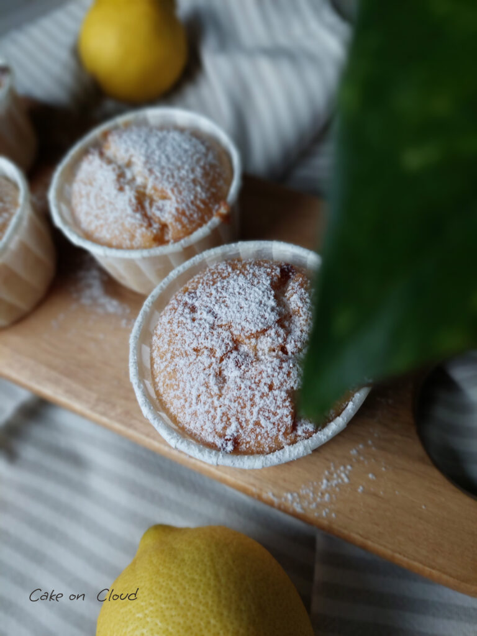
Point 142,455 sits 25 centimetres from the camera.
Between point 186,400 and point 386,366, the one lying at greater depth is point 186,400.
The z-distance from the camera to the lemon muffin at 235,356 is 20 centimetres.
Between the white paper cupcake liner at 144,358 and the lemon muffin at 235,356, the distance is 3 centimetres.
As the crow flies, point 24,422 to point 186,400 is 9 centimetres.
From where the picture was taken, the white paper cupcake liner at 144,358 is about 21 centimetres away.
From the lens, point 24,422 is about 26 centimetres away.
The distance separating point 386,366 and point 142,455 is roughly 15 centimetres.
